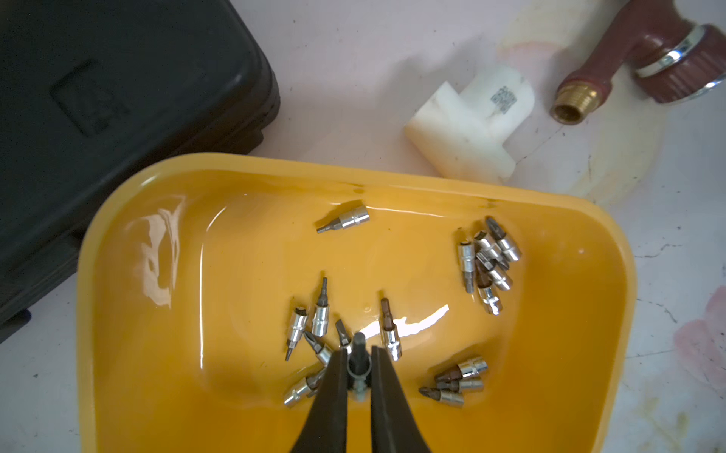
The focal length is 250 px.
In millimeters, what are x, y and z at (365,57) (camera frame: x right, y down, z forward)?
(4, -94, 157)

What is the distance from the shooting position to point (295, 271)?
0.164 meters

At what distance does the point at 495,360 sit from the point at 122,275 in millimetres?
231

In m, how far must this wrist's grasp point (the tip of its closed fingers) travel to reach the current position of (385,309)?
0.079

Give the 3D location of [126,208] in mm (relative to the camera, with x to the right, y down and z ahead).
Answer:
(-83, -4, 91)

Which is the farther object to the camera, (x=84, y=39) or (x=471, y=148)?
(x=471, y=148)

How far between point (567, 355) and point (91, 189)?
243 mm

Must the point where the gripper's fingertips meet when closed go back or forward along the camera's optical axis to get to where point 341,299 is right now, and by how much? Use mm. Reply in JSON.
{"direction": "forward", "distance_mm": 76}

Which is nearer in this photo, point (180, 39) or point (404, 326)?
point (180, 39)

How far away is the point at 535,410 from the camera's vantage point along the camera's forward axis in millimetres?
163

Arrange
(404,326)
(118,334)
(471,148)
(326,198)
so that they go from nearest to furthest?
(118,334)
(471,148)
(326,198)
(404,326)

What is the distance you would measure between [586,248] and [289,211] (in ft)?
0.548

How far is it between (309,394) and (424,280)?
10.6cm

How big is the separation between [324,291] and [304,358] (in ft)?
0.158

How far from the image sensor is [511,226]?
6.93 inches

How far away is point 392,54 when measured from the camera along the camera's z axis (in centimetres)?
15.8

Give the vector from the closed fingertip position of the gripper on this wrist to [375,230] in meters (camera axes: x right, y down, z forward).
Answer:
(0.011, -0.044, 0.073)

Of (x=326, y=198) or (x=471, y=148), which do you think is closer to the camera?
(x=471, y=148)

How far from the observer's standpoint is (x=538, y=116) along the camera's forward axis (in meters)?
0.176

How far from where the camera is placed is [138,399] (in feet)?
0.393

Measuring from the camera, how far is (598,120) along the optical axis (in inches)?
7.20

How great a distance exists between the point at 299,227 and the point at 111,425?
11.5 cm

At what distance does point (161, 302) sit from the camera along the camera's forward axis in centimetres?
13.2

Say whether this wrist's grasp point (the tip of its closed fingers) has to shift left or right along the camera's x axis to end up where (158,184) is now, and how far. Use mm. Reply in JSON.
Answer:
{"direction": "left", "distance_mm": 72}

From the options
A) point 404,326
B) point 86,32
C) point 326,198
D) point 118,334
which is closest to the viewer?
point 86,32

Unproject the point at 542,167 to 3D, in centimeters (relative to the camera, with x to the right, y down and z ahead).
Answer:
(13.2, -3.6, 18.2)

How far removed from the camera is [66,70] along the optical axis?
0.085 m
